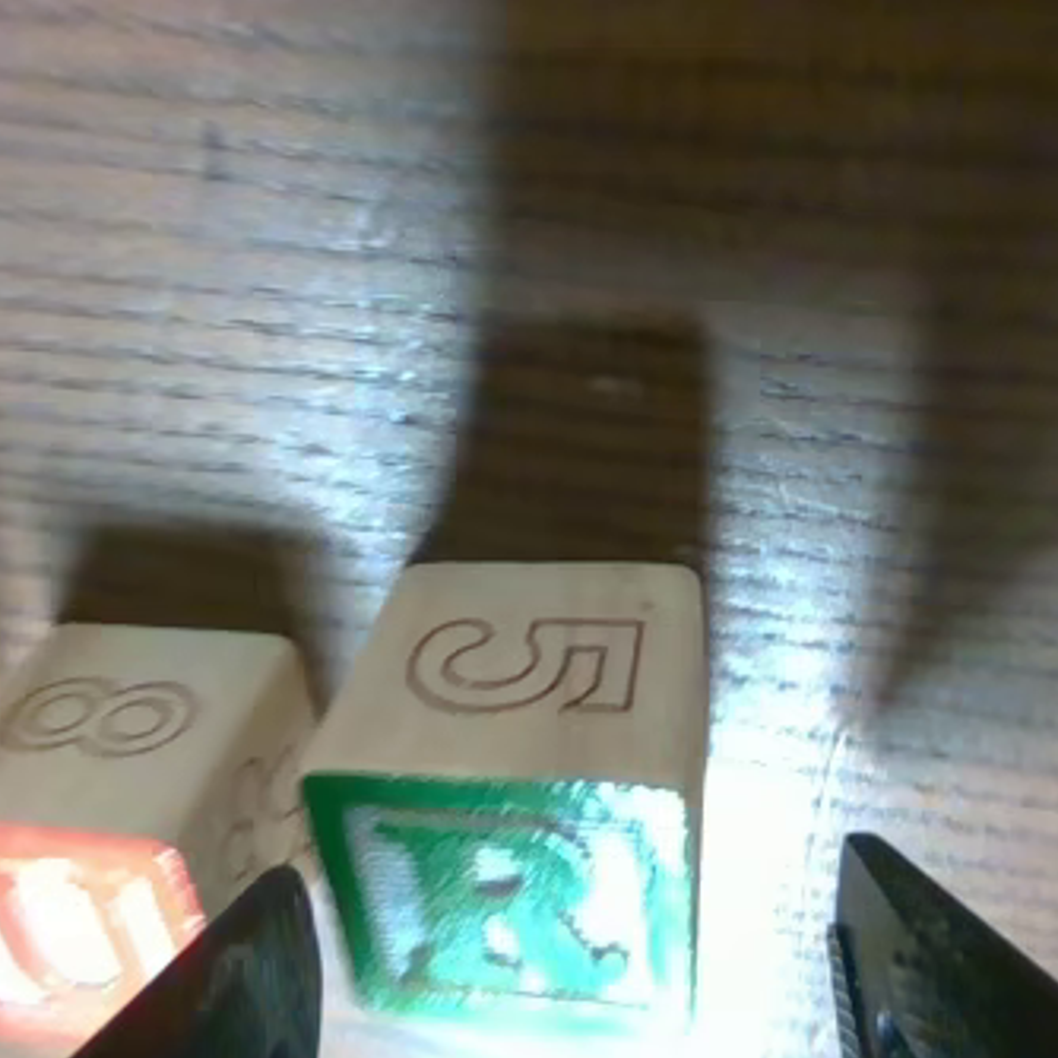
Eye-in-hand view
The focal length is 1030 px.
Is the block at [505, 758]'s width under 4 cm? yes
